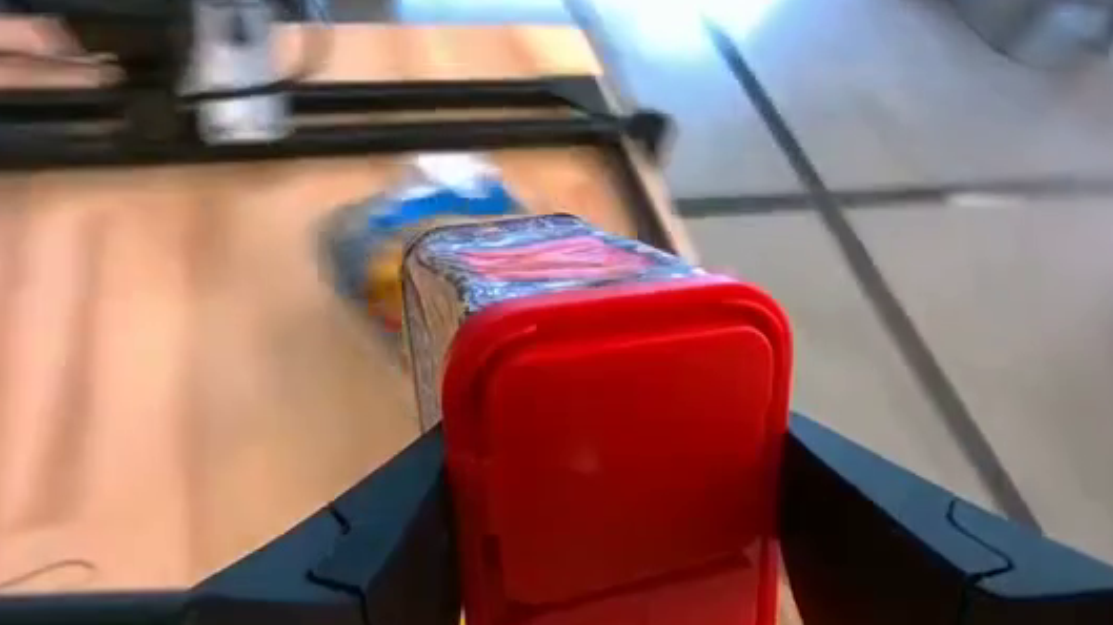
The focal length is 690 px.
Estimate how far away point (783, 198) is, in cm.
198.3
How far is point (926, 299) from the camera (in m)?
1.863
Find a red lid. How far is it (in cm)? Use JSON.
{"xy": [613, 491], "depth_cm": 8.8}
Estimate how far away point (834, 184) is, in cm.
207.1
